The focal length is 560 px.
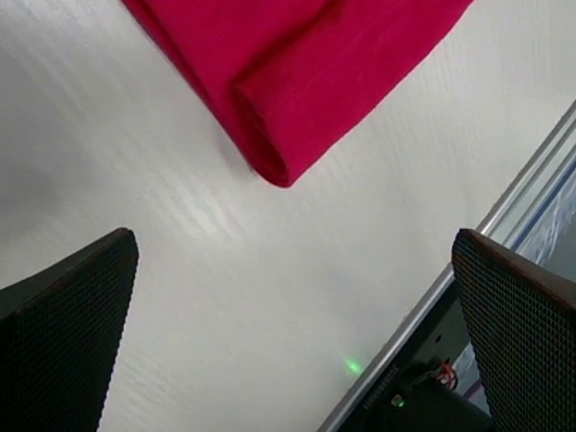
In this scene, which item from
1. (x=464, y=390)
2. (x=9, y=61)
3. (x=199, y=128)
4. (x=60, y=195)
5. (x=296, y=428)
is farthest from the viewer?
(x=464, y=390)

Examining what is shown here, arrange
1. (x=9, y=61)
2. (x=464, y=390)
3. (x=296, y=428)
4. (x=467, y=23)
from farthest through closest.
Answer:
(x=464, y=390), (x=296, y=428), (x=467, y=23), (x=9, y=61)

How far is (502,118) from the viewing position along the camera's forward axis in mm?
333

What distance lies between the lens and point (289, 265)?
24.8 centimetres

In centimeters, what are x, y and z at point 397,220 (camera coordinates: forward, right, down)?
(29.7, 5.8, 0.2)

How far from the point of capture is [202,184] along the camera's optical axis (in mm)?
194

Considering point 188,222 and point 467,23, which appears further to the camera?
point 467,23

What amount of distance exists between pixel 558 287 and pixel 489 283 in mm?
22

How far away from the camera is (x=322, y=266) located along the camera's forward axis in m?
0.27

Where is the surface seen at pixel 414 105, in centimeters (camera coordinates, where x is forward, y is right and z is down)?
(26.3, 6.1, -5.3)

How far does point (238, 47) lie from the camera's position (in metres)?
0.17

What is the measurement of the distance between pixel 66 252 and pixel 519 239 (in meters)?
0.36

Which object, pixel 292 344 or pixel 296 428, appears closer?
pixel 292 344

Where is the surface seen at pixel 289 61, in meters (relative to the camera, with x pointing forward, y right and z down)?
(0.183, 0.001, -0.051)

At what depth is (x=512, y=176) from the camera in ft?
1.25

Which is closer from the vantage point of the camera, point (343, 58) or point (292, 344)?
point (343, 58)

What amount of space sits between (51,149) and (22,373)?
77mm

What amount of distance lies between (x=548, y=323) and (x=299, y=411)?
237 mm

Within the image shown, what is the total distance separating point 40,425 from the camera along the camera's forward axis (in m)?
0.10

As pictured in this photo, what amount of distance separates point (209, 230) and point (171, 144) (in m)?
0.04

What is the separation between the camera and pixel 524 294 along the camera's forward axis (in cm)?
10.4

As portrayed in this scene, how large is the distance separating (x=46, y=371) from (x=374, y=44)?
0.518 ft

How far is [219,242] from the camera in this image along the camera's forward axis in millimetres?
212
